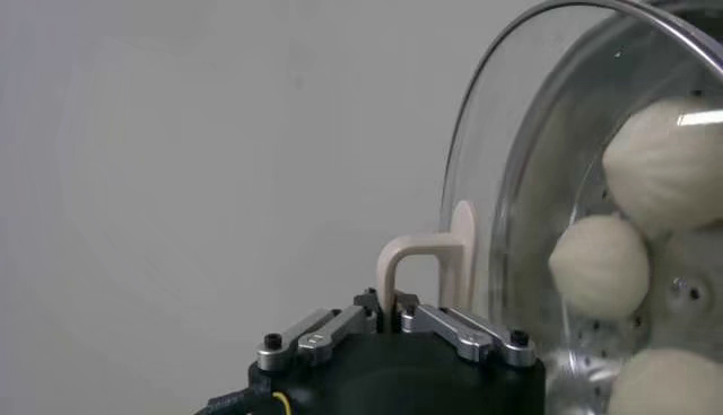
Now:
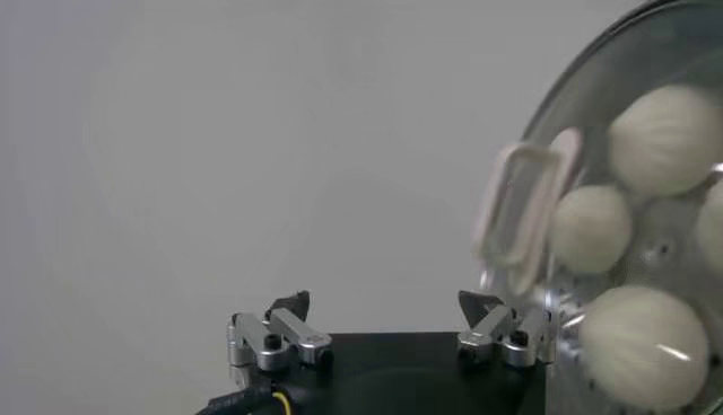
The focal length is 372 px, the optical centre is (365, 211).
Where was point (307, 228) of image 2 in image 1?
[307, 276]
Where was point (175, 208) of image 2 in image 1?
[167, 274]
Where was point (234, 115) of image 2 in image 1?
[213, 169]
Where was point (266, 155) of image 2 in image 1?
[251, 205]
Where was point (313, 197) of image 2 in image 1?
[308, 243]
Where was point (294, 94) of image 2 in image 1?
[271, 138]
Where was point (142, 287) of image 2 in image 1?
[146, 360]
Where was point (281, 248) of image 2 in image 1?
[283, 301]
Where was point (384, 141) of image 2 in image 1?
[373, 173]
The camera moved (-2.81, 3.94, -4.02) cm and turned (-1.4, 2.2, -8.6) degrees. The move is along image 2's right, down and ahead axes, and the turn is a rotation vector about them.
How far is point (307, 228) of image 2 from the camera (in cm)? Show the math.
Match in image 1: (307, 276)
Lens distortion: small
Without the rotation = (307, 276) rotated by (1.4, -2.2, 8.6) degrees = (284, 257)
Disparity in y = 257 - 228 = 29 px
Pixels from centre = 257 - 211 = 46 px
Depth = (focal length · move down - pixels from centre · move ahead) / disparity = (372 · 3.94 - 46 · (-4.02)) / 29 = (1465.68 - (-184.92)) / 29 = 1650.6 / 29 = 56.9 cm
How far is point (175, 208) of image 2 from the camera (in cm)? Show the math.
Match in image 1: (167, 274)
Lens distortion: small
Without the rotation = (167, 274) rotated by (1.4, -2.2, 8.6) degrees = (142, 234)
Disparity in x = 142 - 175 = -33 px
Pixels from centre = 142 - 365 = -223 px
Depth = (focal length · move right - pixels from centre · move ahead) / disparity = (372 · (-2.81) - (-223) · (-4.02)) / (-33) = (-1045.32 - 896.46) / (-33) = -1941.78 / (-33) = 58.8 cm
